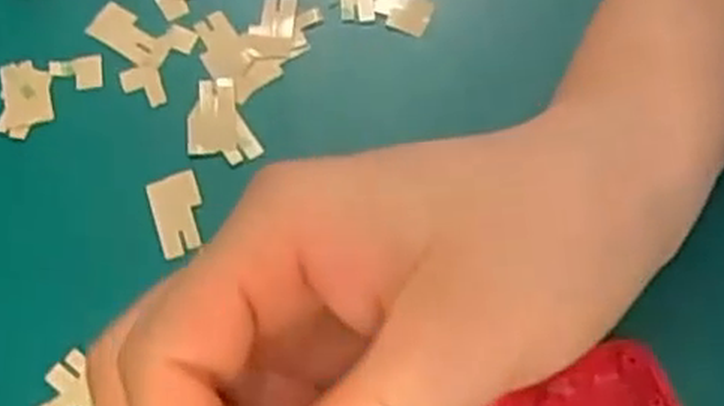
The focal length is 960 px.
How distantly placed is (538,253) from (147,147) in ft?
0.55

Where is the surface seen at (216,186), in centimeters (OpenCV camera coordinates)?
(-4.6, -0.5, 30.2)

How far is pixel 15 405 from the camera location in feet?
0.89

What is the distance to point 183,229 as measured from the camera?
29.4 centimetres

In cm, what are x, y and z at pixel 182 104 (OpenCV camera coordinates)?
(-6.0, -3.3, 31.4)

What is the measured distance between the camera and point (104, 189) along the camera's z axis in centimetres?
30.1

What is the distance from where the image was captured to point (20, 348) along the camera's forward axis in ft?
0.91

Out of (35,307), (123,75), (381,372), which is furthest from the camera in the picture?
(123,75)

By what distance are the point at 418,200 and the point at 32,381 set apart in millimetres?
151

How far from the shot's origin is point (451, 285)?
0.566 feet

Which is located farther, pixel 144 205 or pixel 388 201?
pixel 144 205

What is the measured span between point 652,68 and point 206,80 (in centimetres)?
15.8

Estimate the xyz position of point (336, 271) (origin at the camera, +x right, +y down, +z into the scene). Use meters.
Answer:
(-0.005, 0.012, 0.175)

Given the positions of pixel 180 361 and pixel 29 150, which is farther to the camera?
pixel 29 150

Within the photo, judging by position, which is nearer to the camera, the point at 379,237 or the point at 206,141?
the point at 379,237

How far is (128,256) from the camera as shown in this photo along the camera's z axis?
0.950 feet

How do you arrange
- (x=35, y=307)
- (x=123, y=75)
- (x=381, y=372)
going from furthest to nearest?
1. (x=123, y=75)
2. (x=35, y=307)
3. (x=381, y=372)

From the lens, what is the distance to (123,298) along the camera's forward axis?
0.28 m

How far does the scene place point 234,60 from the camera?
0.32 metres

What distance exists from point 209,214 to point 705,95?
15.1cm

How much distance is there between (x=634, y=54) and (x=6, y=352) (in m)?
0.19

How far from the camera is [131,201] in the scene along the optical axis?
29.9 cm

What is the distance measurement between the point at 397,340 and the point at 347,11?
0.19m
